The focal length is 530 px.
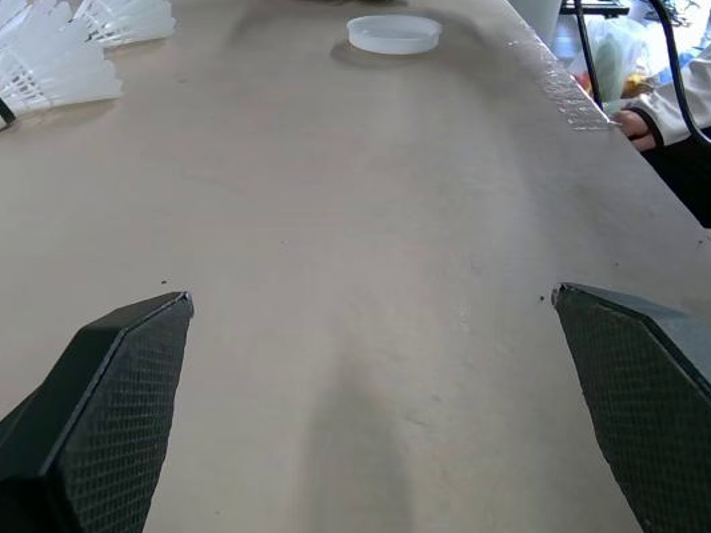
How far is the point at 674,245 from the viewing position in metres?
0.210

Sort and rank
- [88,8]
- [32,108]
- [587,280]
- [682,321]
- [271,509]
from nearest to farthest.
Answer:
[682,321], [271,509], [587,280], [32,108], [88,8]

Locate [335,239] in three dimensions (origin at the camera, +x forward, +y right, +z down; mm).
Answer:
(208, -8, -11)

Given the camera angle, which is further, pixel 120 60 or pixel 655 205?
pixel 120 60

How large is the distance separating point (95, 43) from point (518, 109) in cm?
23.9

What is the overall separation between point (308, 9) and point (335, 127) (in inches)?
8.90

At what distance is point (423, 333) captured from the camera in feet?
0.564

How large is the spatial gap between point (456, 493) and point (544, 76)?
11.72 inches

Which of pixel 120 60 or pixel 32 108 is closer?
pixel 32 108

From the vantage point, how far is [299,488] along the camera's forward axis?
13.3 centimetres

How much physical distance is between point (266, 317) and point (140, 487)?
0.102 m

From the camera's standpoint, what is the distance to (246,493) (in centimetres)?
13.1

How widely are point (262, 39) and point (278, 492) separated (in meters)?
0.347

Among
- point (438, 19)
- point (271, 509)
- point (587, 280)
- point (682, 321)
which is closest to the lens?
point (682, 321)

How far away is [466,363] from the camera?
163 mm

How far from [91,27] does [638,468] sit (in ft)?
1.296

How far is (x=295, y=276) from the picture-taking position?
0.628 ft

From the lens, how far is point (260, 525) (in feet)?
0.410

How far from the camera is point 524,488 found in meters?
0.133

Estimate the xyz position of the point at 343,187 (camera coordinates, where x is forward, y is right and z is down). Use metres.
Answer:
(0.237, -0.006, -0.036)

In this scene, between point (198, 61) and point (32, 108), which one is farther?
point (198, 61)

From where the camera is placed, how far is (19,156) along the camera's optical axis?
10.10 inches

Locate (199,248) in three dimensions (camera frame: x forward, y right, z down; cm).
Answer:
(20.2, -6.1, -0.7)
